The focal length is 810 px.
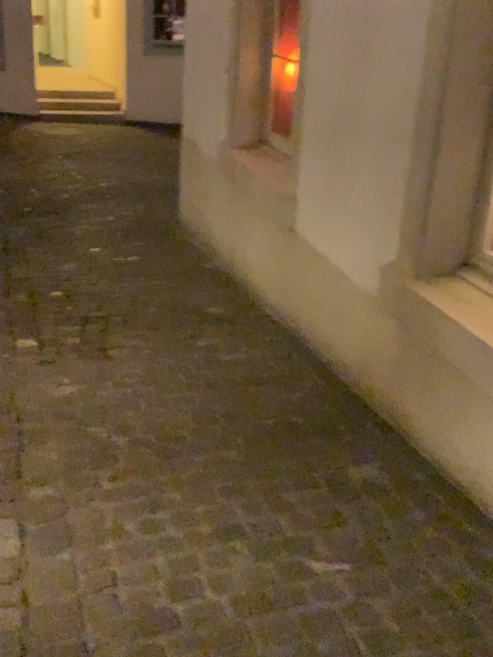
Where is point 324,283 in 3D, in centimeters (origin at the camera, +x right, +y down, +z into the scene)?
(34, -20, 353)

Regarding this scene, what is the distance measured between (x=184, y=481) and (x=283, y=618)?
0.72m

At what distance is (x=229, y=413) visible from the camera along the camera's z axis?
3043 mm

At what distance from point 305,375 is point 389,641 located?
1628 millimetres

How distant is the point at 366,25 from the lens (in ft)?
9.75

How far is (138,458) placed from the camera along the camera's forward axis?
2711 millimetres

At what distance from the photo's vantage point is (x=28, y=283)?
465 centimetres

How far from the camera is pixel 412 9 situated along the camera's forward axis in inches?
103

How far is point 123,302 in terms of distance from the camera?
4.36 m

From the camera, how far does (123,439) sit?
9.32 ft

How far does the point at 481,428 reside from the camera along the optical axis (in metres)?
2.37

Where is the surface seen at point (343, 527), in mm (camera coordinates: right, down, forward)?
(275, 560, 2303)

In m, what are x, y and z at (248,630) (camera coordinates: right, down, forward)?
(0.01, 0.69, 1.90)

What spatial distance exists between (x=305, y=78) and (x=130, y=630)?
2.54 metres

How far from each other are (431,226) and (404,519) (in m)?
0.98

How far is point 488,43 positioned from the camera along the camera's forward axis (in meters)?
2.50

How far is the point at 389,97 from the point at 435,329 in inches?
34.3

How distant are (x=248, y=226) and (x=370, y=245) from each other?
1.50 m
